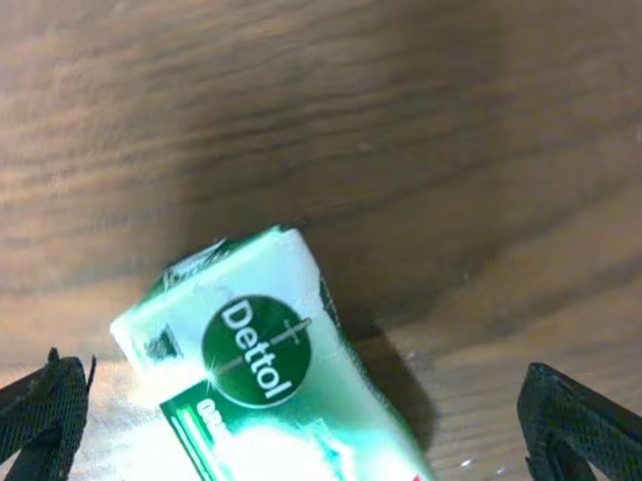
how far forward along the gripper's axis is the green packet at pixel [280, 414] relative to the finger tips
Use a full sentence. The forward distance from the fingertips along the gripper's pointing direction to the green packet is 0.9 cm.
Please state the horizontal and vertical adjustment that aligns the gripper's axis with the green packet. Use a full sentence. Relative to where the gripper currently aims, the green packet lies 0.5 cm left and 1.5 cm down.
